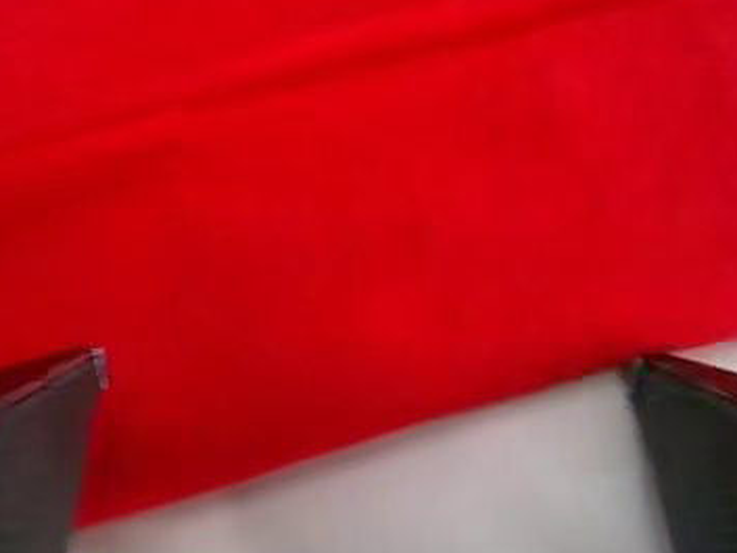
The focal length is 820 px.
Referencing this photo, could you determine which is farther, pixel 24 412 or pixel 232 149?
pixel 232 149

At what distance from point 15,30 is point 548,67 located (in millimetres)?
85

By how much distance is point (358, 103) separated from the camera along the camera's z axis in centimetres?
11.7

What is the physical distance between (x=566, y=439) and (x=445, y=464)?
0.014 meters

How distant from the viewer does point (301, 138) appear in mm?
115

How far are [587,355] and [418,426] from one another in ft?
0.072

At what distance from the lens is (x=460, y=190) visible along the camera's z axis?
109mm

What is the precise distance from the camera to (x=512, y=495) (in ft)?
0.314

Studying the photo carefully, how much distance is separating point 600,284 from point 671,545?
0.031 metres

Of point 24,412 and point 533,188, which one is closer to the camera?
point 24,412

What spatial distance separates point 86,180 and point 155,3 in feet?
0.111

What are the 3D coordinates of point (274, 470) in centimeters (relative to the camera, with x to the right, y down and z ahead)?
(-1.1, 2.4, 9.9)

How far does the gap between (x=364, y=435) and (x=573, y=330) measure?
2.8 cm

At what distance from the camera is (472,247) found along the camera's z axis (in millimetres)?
106

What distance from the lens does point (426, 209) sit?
0.109 metres

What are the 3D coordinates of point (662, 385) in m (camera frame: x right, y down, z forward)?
(0.032, 0.012, 0.091)

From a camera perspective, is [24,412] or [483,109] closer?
[24,412]

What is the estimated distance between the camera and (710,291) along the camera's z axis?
4.00 inches

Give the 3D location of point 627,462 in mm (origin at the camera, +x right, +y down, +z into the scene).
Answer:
(30, 21, 96)

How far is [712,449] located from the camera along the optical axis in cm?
8.1

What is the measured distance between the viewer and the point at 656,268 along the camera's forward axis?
103 millimetres
